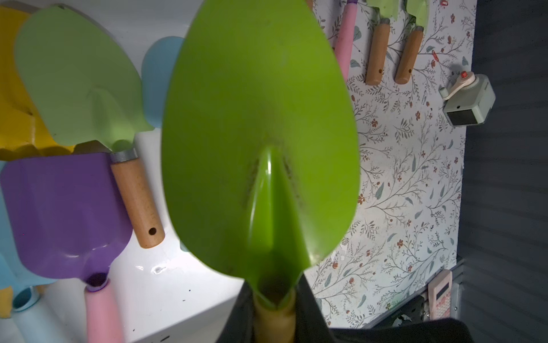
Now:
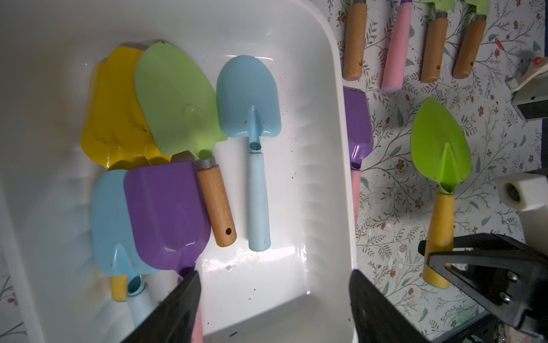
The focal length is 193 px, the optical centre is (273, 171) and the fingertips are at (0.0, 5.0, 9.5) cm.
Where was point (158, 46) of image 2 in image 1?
[54, 11]
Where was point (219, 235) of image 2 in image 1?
[140, 235]
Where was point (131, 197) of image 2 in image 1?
[9, 196]
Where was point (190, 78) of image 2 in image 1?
[103, 55]
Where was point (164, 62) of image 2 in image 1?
[63, 31]
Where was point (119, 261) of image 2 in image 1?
out of view
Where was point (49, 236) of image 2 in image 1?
out of view
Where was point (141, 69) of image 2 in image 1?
[27, 36]
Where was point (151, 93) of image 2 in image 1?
[40, 69]
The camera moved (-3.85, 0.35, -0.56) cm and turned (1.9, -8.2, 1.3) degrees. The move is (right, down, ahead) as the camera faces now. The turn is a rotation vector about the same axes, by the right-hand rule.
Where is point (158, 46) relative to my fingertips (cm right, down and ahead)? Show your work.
Match in image 1: (54, 11)
Lens distortion: small
Without the rotation = (54, 11) rotated by (-1.9, 8.2, -1.3) degrees = (110, 45)
Parallax in x = 110 - 158 = -48 px
Pixels from centre = 110 - 273 = -163 px
Depth = (focal length * move right - pixels from centre * move ahead) / parallax = (193 * (-3.85) - (-163) * (-0.56)) / (-48) = (-743.05 - 91.28) / (-48) = -834.33 / (-48) = 17.4 cm
Right of the camera ~ -10.4 cm
Down from the camera ~ -10.6 cm
From the fingertips = (right, down, depth) - fingertips = (-10.4, -10.6, 17.4) - (0.0, 5.0, 9.5) = (-10.4, -15.6, 7.9) cm
Would closing now pinch that exact spot? no
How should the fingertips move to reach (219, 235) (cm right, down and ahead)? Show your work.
Match in image 1: (140, 235)
Lens distortion: small
Without the rotation = (140, 235) rotated by (-1.9, 8.2, -1.3) degrees = (178, 239)
Parallax in x = 178 - 219 = -41 px
Pixels from centre = 178 - 273 = -95 px
Depth = (focal length * move right - pixels from centre * move ahead) / parallax = (193 * (-3.85) - (-95) * (-0.56)) / (-41) = (-743.05 - 53.2) / (-41) = -796.25 / (-41) = 19.4 cm
Right of the camera ~ -5.5 cm
Down from the camera ~ 6.1 cm
From the fingertips = (right, down, depth) - fingertips = (-5.5, 6.1, 19.4) - (0.0, 5.0, 9.5) = (-5.5, 1.1, 9.9) cm
Would closing now pinch that exact spot? no
